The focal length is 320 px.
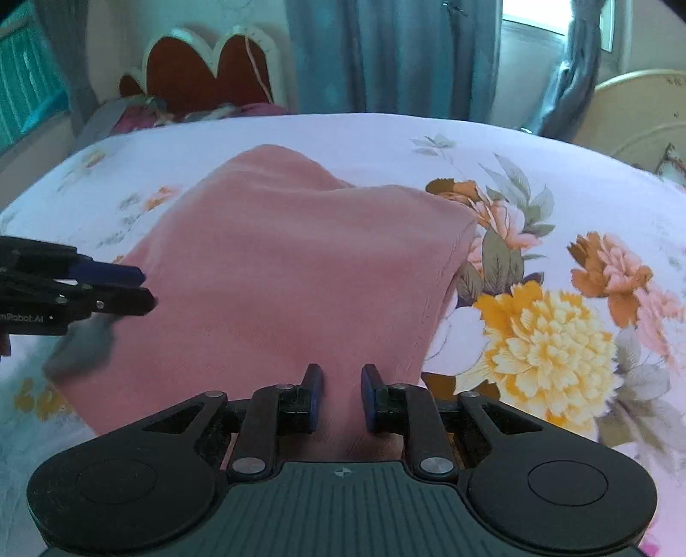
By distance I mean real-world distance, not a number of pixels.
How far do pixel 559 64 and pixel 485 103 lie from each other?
1.188ft

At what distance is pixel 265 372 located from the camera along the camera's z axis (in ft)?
0.49

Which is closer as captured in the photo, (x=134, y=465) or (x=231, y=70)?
(x=134, y=465)

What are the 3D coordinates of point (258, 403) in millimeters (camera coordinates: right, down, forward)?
(-24, 30, 85)

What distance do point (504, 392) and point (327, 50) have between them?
4.404ft

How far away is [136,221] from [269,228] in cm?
24.3

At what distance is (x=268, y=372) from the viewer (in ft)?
0.49

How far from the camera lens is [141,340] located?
0.16m

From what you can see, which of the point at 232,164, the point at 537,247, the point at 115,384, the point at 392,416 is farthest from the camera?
the point at 232,164

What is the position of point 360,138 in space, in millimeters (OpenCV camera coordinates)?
(21, -208, 379)

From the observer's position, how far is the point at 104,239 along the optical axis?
31.2 cm

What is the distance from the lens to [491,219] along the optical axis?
26.1 cm

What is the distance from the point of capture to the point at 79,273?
0.552 feet

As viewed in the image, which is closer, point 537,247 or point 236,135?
point 537,247

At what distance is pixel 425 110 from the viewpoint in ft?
3.52

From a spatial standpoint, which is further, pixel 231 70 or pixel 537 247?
pixel 231 70

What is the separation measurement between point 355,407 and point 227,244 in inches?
5.38

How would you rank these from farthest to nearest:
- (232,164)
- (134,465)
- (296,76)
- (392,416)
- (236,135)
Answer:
(296,76) → (236,135) → (232,164) → (392,416) → (134,465)

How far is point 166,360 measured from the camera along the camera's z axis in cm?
15.6

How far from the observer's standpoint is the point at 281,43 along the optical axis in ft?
3.51

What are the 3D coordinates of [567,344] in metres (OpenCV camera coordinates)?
(0.148, 0.031, 0.173)

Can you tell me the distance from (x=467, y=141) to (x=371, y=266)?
11.43 inches

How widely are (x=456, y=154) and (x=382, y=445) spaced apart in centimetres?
33.3
